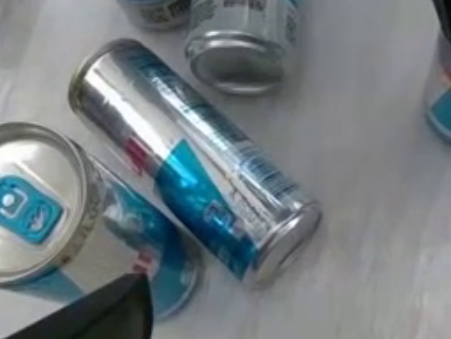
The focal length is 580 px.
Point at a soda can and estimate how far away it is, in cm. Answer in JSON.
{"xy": [243, 207], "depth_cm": 25.3}
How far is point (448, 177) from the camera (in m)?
0.299
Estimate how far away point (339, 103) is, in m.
0.318
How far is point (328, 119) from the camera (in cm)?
31.6
